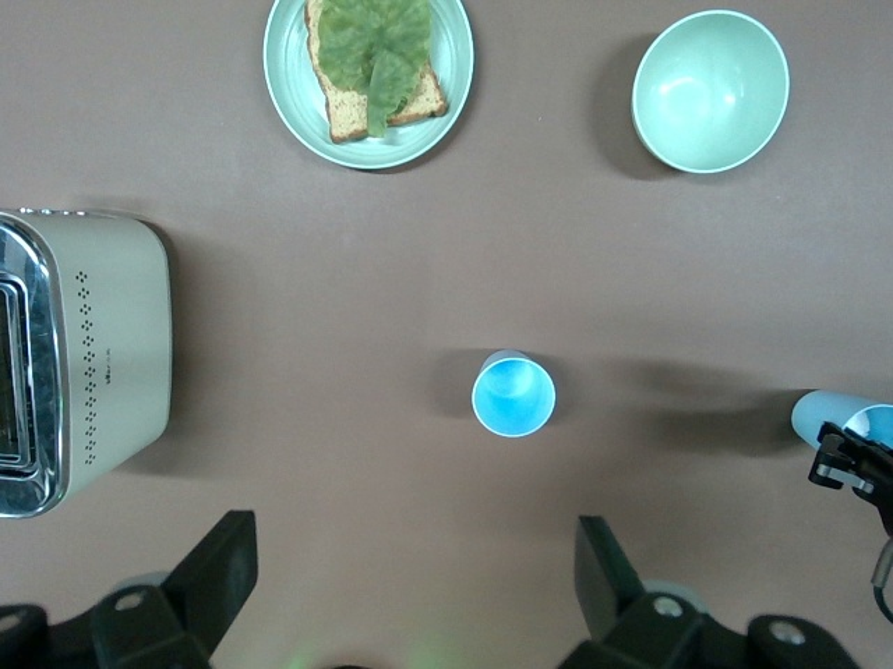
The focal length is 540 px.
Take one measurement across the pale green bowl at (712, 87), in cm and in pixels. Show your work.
True size ≈ 13.1 cm
Opposite edges: (634, 91), (789, 91)
Size in pixels = 789 − 634 = 155 px
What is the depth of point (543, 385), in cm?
53.5
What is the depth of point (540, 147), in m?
0.537
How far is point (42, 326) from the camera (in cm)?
40.9
